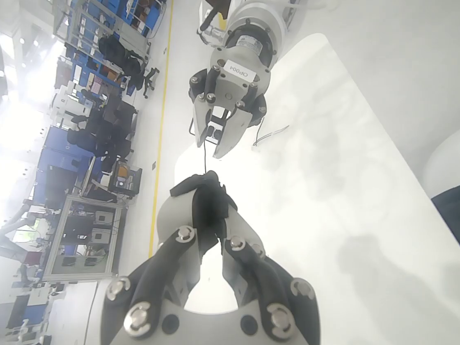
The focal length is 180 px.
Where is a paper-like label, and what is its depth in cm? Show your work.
Location: (239, 69)
Endpoints: (224, 64), (254, 78)
Apparent span = √((254 − 224)² + (78 − 64)²) = 33 px
Real span ≈ 3.8 cm
Depth = focal length × real span / apparent span = 180 × 3.8 / 33 = 20.7 cm
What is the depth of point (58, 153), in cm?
489.1
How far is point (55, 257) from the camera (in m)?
2.603
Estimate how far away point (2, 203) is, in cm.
483.0
